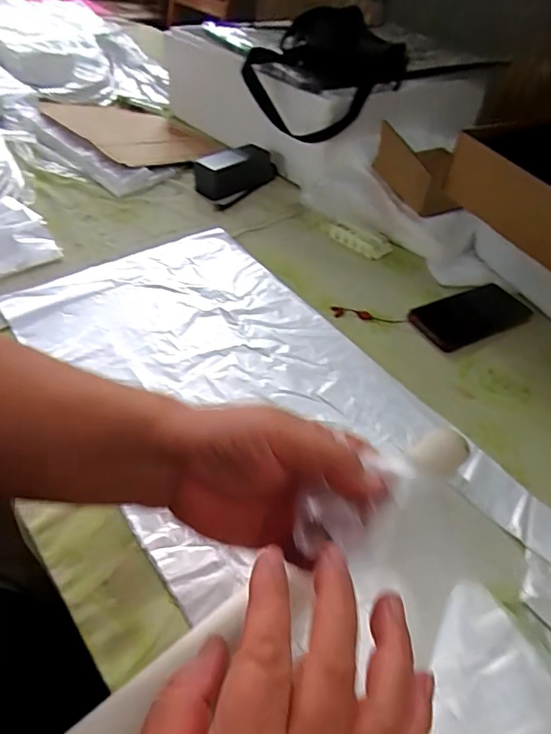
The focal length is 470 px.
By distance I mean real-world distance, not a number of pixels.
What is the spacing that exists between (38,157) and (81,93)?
0.289 m

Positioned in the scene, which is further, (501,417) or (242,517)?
(501,417)

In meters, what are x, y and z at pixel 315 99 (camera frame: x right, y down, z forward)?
(0.060, -0.397, 0.703)

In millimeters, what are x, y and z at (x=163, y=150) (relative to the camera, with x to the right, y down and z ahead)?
(-203, -395, 868)

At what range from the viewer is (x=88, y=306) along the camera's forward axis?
0.580 metres

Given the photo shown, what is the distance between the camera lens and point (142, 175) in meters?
0.797

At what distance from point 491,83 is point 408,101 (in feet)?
0.878

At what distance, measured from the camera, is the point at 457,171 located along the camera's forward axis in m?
0.611

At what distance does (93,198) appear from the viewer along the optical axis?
0.780m

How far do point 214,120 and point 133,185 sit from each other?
0.860ft

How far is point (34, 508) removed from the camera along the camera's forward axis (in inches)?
15.36

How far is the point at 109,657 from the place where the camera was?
0.320 meters

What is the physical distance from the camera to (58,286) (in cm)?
59.4

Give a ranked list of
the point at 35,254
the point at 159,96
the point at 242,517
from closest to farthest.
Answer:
1. the point at 242,517
2. the point at 35,254
3. the point at 159,96

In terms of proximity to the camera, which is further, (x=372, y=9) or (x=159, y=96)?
(x=372, y=9)

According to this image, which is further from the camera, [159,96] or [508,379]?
[159,96]

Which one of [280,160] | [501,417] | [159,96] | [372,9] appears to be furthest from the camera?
[372,9]

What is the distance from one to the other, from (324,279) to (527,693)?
49.3 cm

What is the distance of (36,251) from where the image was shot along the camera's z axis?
63.4cm

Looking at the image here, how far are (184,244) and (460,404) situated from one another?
0.436 metres

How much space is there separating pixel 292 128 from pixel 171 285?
326 millimetres

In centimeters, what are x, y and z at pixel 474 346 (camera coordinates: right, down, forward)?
(24.6, -2.5, 57.7)

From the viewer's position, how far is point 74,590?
349 mm
